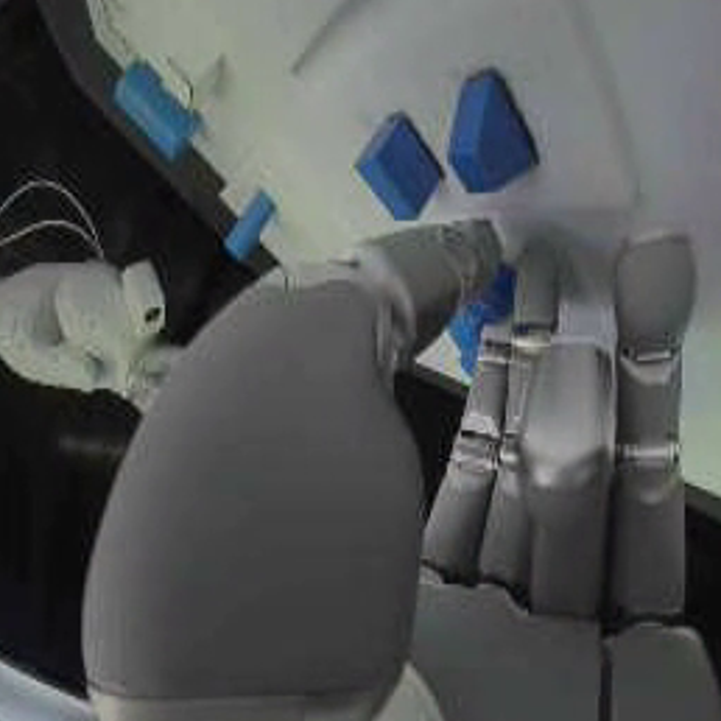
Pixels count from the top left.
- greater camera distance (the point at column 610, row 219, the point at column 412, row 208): The point at column 412, row 208.
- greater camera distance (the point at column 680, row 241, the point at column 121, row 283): The point at column 121, row 283.
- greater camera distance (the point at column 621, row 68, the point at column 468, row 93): The point at column 468, row 93.
